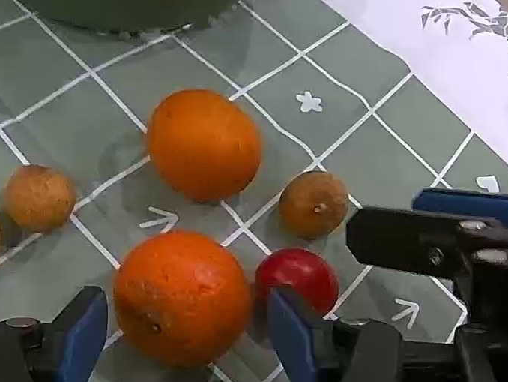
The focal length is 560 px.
Between the red fruit seen at (294, 268) and the yellowish fruit seen at (40, 197), which has the smaller pixel column number, counting from the image's left edge: the red fruit seen at (294, 268) or the yellowish fruit seen at (40, 197)?
Answer:
the yellowish fruit
Sweeping across the picture rightward, which of the yellowish fruit seen at (40, 197) or the small orange fruit seen at (181, 292) gets touched last?
Answer:
the small orange fruit
If I exchange the positions of the red fruit seen at (294, 268) and the small orange fruit seen at (181, 292), which way does the small orange fruit seen at (181, 292) travel in this photo, right or left?
Answer:
right
